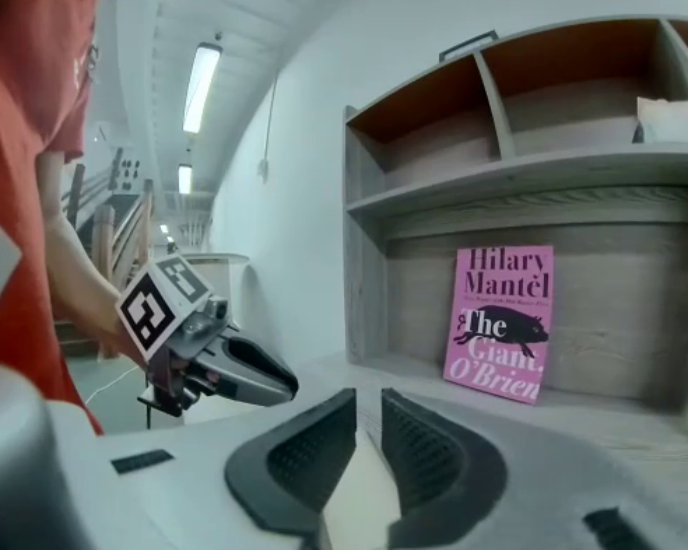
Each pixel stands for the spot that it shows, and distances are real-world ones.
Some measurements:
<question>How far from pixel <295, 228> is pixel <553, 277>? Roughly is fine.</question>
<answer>About 94 cm, straight-line.</answer>
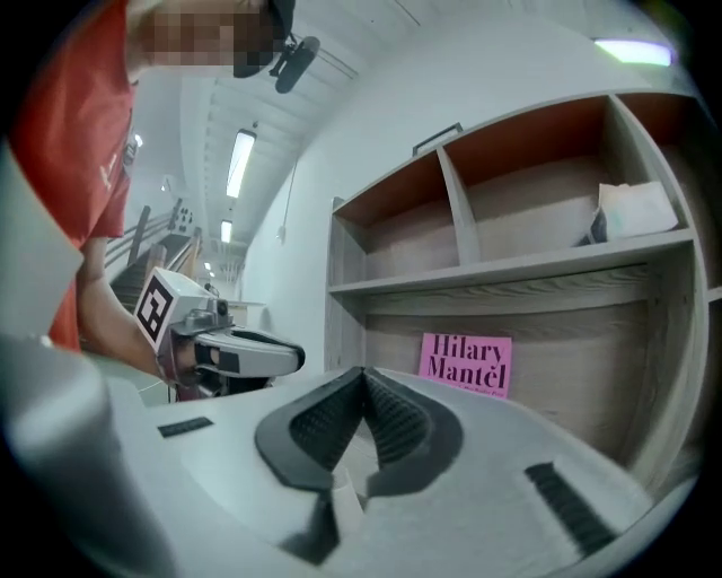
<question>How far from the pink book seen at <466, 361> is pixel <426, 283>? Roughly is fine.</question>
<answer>About 15 cm, straight-line.</answer>
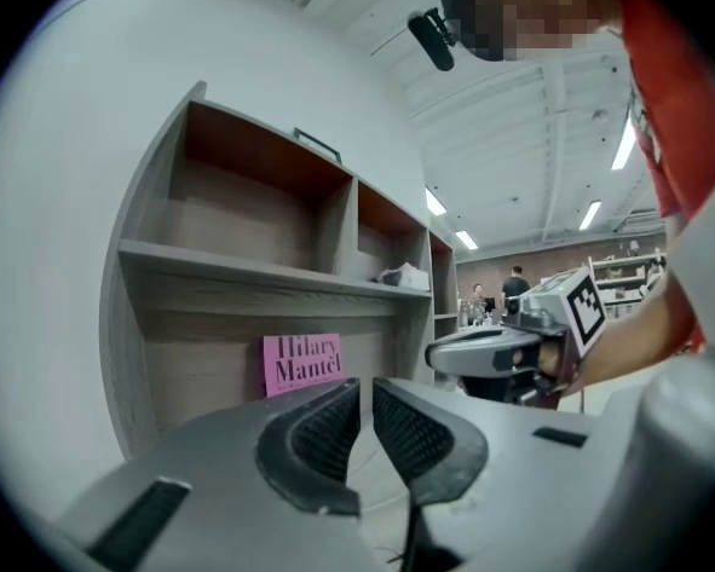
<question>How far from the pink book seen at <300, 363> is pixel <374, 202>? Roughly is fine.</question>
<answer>About 38 cm, straight-line.</answer>
